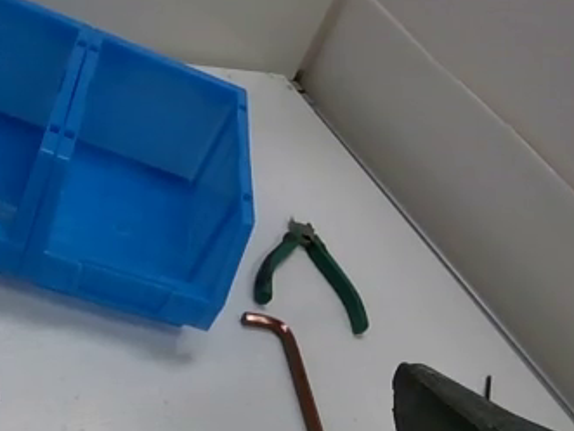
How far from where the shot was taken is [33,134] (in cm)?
63.5

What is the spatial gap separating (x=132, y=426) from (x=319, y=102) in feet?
2.220

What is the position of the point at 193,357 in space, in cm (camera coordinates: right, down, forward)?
(-7.5, 11.3, 52.9)

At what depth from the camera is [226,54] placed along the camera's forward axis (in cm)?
93.4

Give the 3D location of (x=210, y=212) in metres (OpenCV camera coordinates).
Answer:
(-0.066, -0.002, 0.586)

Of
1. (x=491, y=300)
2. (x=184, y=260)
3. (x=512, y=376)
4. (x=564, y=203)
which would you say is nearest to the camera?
(x=184, y=260)

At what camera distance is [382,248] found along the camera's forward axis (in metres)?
0.791

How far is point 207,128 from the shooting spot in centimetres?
66.6

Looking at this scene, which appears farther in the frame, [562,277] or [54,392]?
[562,277]

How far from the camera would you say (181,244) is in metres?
0.620

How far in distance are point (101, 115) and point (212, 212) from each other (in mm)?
158

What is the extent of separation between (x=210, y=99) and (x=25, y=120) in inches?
7.06

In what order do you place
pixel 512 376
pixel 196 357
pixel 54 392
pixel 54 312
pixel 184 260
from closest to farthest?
pixel 54 392, pixel 54 312, pixel 196 357, pixel 184 260, pixel 512 376

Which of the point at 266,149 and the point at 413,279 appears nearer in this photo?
the point at 413,279

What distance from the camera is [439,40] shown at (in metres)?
0.889

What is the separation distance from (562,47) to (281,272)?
1.291ft

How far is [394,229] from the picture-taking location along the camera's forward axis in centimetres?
83.8

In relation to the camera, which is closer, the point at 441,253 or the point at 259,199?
the point at 259,199

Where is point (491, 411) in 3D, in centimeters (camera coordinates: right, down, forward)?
(3.3, 3.2, 11.1)

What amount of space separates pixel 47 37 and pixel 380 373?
425 mm

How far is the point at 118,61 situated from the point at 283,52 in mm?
414

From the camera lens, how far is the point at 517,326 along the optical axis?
828 millimetres

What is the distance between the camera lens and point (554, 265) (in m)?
0.795
